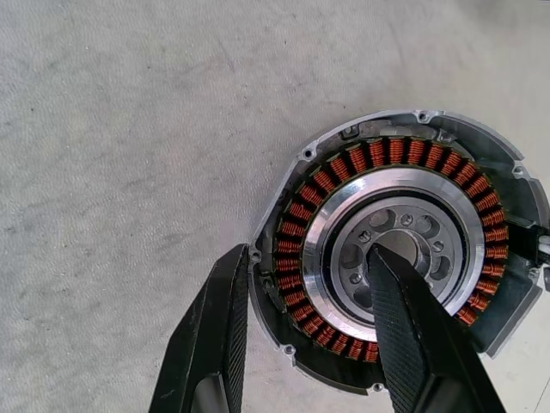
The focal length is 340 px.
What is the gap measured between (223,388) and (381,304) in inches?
1.79

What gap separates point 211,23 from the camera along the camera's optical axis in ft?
0.370

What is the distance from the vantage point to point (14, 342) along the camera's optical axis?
107 millimetres

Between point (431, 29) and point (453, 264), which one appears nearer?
point (453, 264)

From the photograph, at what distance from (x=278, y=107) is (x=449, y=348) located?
9.0 cm

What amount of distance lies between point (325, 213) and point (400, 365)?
4.4 centimetres

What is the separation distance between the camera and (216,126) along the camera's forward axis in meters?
0.117

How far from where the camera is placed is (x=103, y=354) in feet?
0.375

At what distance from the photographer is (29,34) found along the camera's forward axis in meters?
0.100

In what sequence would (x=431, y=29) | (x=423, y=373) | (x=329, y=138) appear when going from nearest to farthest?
1. (x=423, y=373)
2. (x=329, y=138)
3. (x=431, y=29)

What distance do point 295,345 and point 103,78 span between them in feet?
0.338

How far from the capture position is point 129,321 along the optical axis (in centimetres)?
11.5

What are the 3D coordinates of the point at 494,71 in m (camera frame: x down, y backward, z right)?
(-0.057, -0.145, 0.096)

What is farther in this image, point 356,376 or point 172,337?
point 356,376

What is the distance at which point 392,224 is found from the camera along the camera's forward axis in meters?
0.103

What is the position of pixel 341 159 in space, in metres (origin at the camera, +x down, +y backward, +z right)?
(-0.013, -0.099, 0.021)

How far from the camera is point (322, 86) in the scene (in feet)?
0.408

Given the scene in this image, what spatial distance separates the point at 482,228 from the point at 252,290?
0.244ft

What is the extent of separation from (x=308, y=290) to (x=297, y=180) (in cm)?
3.4

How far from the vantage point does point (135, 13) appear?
106 mm

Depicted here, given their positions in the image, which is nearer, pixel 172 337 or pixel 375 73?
pixel 172 337

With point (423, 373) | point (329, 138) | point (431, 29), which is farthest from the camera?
point (431, 29)

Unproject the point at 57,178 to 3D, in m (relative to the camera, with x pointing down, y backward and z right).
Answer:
(-0.008, -0.105, -0.066)
